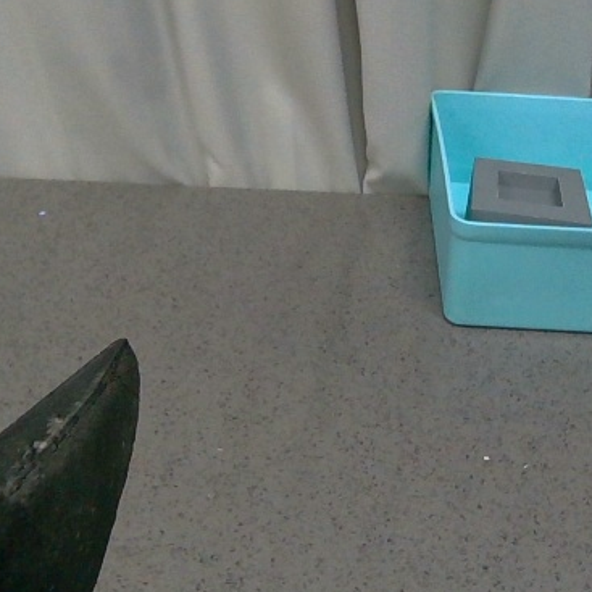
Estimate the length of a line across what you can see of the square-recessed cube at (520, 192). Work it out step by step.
True size ≈ 9.2 cm
Edge pixels: (471, 188), (587, 198)
Size in the image = √((587 − 471)² + (198 − 188)²) = 116 px
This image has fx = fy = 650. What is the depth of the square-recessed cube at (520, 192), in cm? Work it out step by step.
Distance from the camera = focal length × true size ÷ size in the image = 650 × 9.2 ÷ 116 = 51.6 cm
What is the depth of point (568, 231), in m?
0.437
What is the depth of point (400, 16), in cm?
56.1
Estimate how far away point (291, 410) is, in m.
0.432
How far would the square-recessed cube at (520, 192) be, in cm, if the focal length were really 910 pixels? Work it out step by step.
Distance from the camera = focal length × true size ÷ size in the image = 910 × 9.2 ÷ 116 = 72.2 cm
